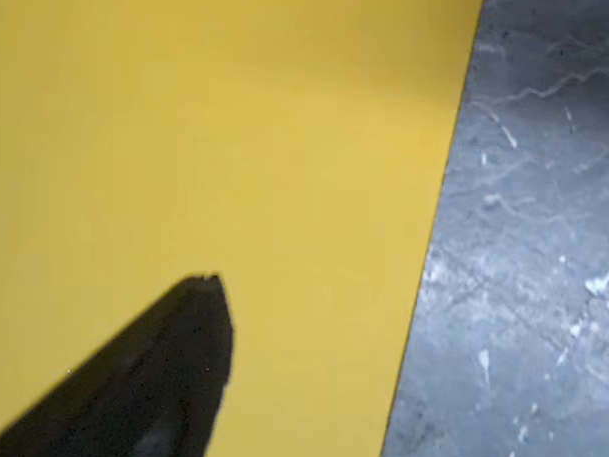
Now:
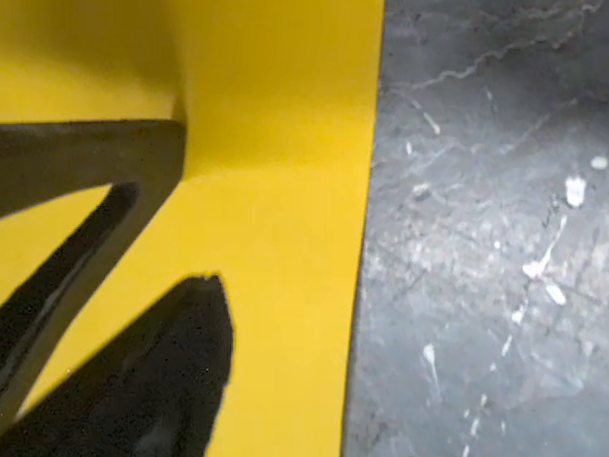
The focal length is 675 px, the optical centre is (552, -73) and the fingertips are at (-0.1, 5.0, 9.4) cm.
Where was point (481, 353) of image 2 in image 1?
[536, 362]
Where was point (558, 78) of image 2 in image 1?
out of view
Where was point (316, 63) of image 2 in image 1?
[402, 71]
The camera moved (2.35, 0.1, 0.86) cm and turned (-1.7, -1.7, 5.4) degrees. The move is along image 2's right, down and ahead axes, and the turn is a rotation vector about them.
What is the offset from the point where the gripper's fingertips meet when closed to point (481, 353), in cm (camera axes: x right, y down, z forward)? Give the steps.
In image 1: (536, 362)
Lens distortion: small
Corrected for the turn = (536, 362) rotated by (1.7, 1.7, -5.4) degrees = (595, 333)
Shift in x = 595 − 481 = 114 px
Pixels from centre = 595 − 552 = 43 px
Depth = (focal length × move right − pixels from centre × move ahead) / shift = (675 × 2.35 − 43 × 0.86) / 114 = (1586.25 − 36.98) / 114 = 1549.27 / 114 = 13.6 cm
Right of the camera ≈ -1.4 cm
Down from the camera ≈ 8.0 cm
From the fingertips = (right, down, depth) − fingertips = (-1.4, 8.0, 13.6) − (-0.1, 5.0, 9.4) = (-1.3, 3.0, 4.2) cm
Between the fingers? no
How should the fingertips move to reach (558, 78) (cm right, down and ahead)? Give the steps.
In image 1: out of view, so can't triangulate
Estimated depth ≈ 12.9 cm
Right of the camera ≈ 0.1 cm
Down from the camera ≈ 2.7 cm
From the fingertips = (right, down, depth) − fingertips = (0.1, 2.7, 12.9) − (-0.1, 5.0, 9.4) = (0.2, -2.3, 3.5) cm
Between the fingers? no
